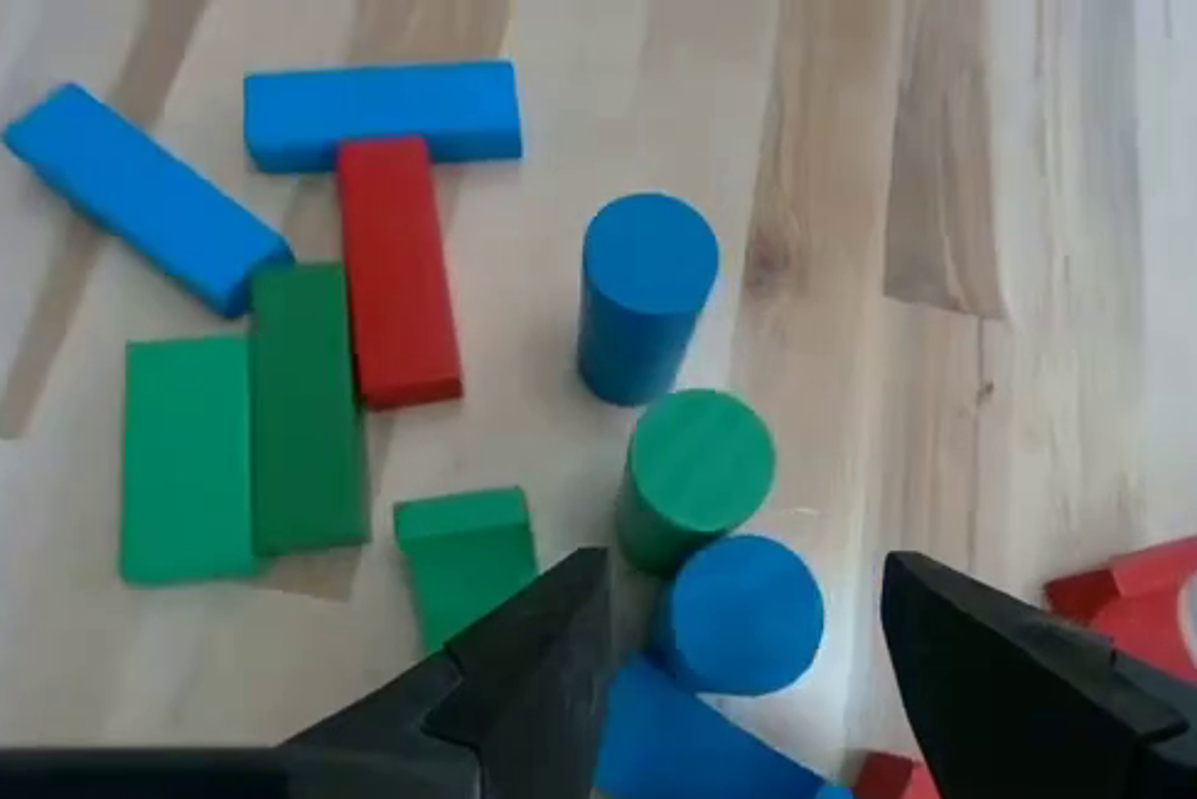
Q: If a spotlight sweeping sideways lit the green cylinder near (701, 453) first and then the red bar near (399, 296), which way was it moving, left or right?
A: left
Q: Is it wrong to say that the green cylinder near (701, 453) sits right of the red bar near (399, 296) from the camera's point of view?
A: no
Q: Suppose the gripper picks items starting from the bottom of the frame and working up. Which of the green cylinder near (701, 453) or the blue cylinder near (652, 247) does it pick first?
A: the green cylinder
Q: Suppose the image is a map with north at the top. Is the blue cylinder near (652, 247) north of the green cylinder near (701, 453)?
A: yes
